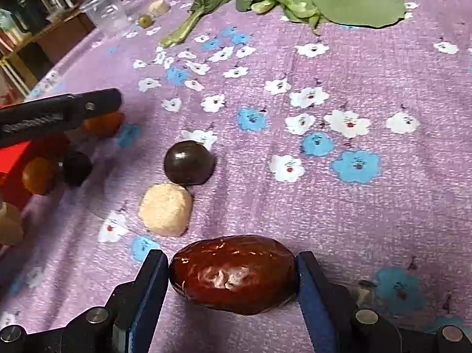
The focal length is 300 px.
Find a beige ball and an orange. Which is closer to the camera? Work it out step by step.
Beige ball: at (165, 208), depth ≈ 15.8 cm
Orange: at (39, 173), depth ≈ 23.1 cm
Compare the depths: 15.8 < 23.1
Closer to the camera: beige ball
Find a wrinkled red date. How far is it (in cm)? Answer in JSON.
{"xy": [248, 273], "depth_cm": 10.3}
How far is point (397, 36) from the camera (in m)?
0.208
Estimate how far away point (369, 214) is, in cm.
13.3
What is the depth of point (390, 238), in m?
0.122
